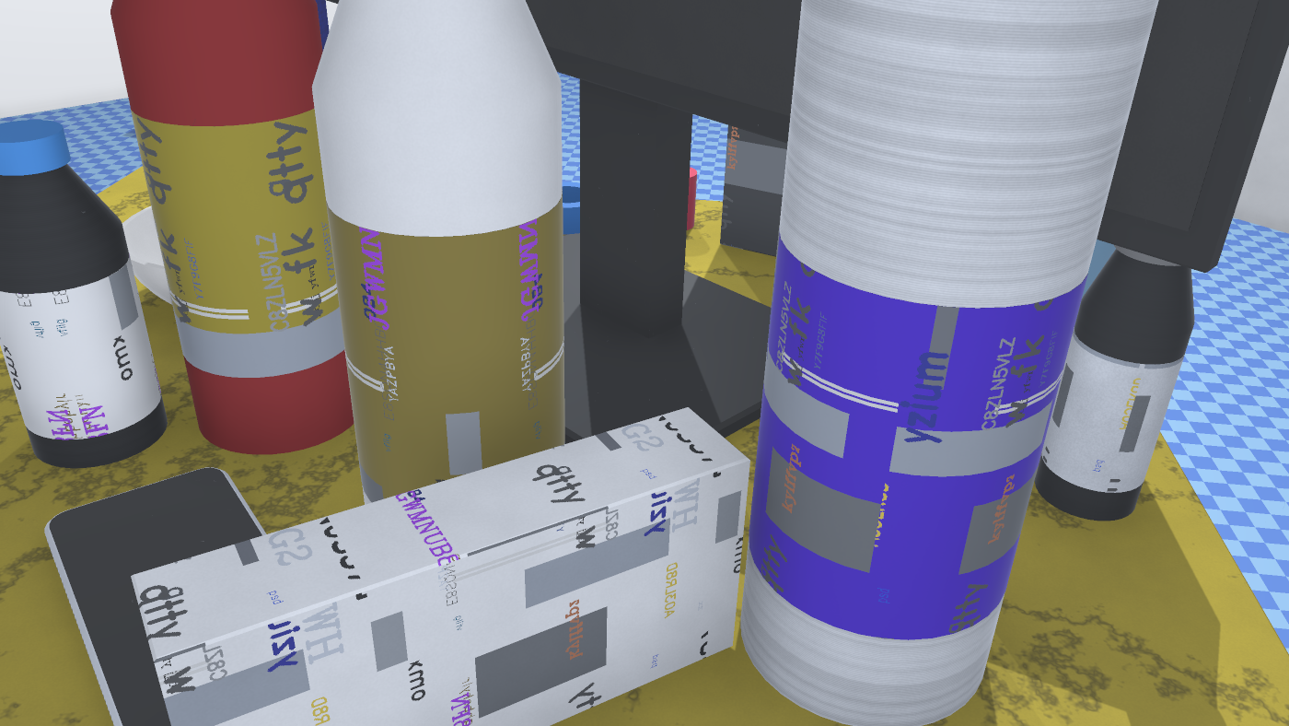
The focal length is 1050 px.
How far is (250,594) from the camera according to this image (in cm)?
27.5

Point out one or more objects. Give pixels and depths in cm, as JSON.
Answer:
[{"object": "bottle", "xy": [70, 310], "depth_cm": 42.6}]

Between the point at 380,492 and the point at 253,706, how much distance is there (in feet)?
0.343

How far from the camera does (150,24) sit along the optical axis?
1.251 feet

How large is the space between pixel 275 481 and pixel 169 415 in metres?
0.082

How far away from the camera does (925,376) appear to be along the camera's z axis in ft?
0.923

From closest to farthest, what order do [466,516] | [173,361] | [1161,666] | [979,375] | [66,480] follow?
[979,375] < [466,516] < [1161,666] < [66,480] < [173,361]

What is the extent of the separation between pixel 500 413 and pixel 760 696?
13.0 centimetres

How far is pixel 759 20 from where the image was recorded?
425 millimetres

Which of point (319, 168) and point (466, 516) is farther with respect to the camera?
point (319, 168)

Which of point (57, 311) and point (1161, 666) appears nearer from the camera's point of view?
point (1161, 666)

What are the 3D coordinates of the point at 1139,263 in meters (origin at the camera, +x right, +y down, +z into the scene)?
(0.189, -0.038, 0.402)

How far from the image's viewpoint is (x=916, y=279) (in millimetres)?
269

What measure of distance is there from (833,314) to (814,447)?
0.143 feet

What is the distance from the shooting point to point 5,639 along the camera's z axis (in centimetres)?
37.0

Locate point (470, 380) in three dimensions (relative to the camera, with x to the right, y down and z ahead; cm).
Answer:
(-5.6, 0.5, 33.9)

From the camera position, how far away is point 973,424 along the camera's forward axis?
0.947 ft

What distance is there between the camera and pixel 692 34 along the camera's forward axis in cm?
45.2
